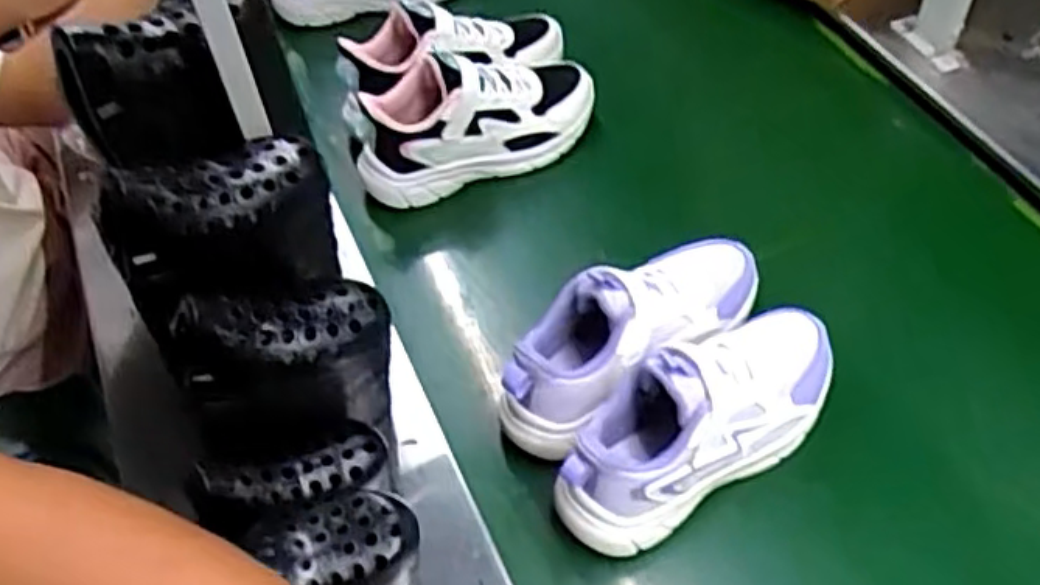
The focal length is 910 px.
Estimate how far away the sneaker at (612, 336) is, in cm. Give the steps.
Opposite edges: (502, 434), (746, 246)
Physical size across the line of sight: about 23.6 cm
Size in the image = sqrt((746 - 502)^2 + (434 - 246)^2) = 308 px
Depth = focal length * physical size / size in the image = 910 * 23.6 / 308 = 69.7 cm
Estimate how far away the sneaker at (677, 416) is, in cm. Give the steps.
Opposite edges: (557, 515), (829, 331)
Physical size across the line of sight: about 23.9 cm
Size in the image = sqrt((829 - 557)^2 + (515 - 331)^2) = 328 px
Depth = focal length * physical size / size in the image = 910 * 23.9 / 328 = 66.3 cm
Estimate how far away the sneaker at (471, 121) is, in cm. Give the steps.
Opposite edges: (353, 156), (593, 79)
Physical size across the line of sight: about 24.2 cm
Size in the image = sqrt((593 - 353)^2 + (156 - 79)^2) = 252 px
Depth = focal length * physical size / size in the image = 910 * 24.2 / 252 = 87.4 cm
